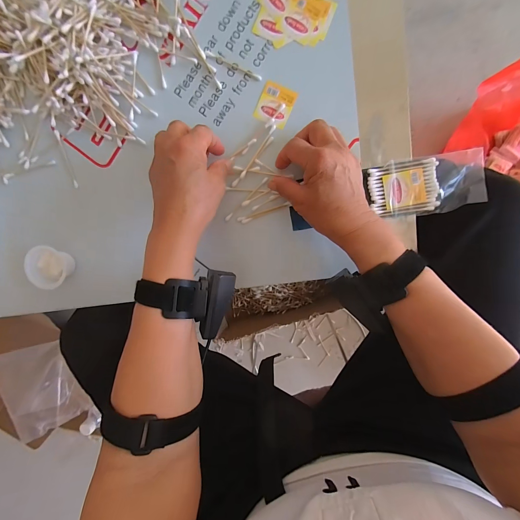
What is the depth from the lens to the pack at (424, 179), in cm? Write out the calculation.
Opposite edges: (366, 195), (485, 176)
Physical size across the line of sight ≈ 13.7 cm
Size in pixels = √((485 - 366)² + (195 - 176)²) = 121 px
Focal length ≈ 270 px
Distance = focal length × physical size / size in pixels = 270 × 13.7 / 121 = 30.6 cm
